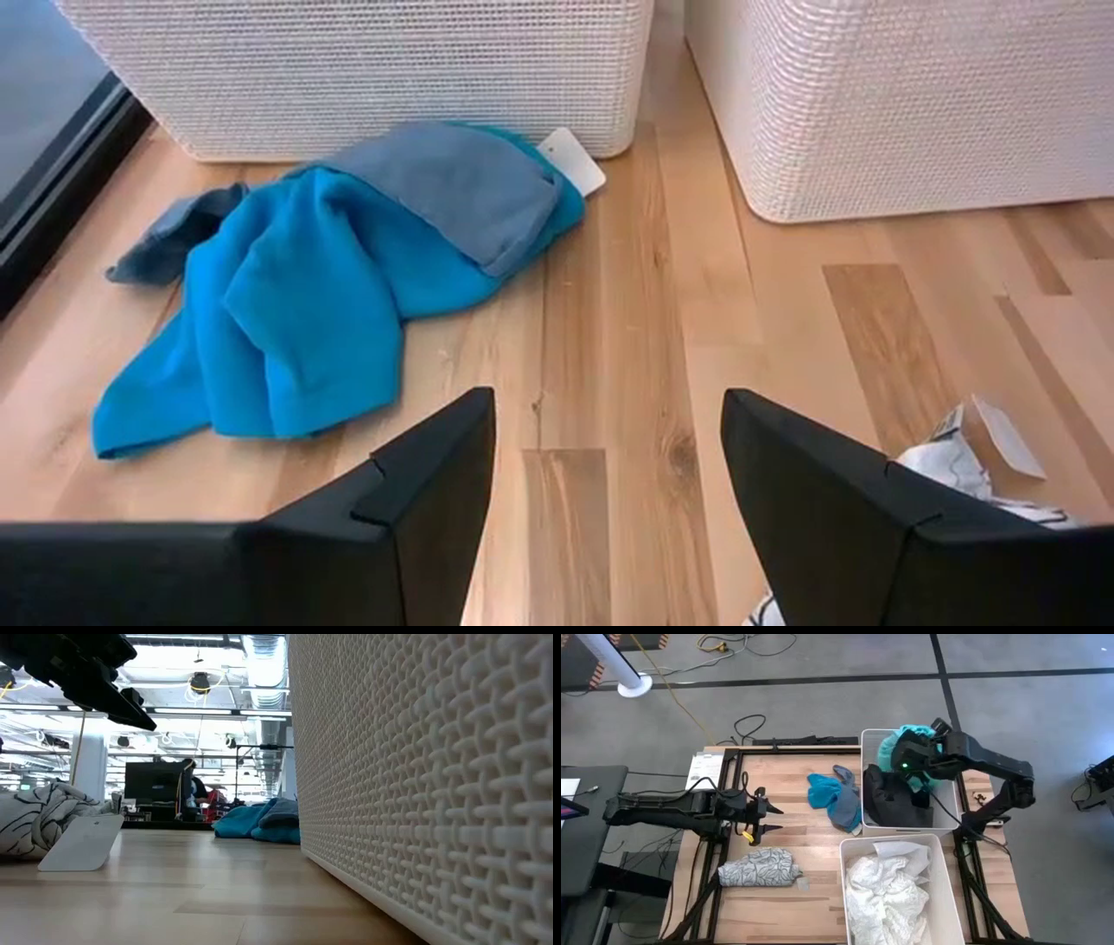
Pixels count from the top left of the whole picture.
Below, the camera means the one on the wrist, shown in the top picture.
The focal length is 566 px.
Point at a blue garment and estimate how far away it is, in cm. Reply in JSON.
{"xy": [278, 304], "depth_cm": 27.4}
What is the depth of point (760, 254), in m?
0.342
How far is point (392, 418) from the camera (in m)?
0.287
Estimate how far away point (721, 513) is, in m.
0.252
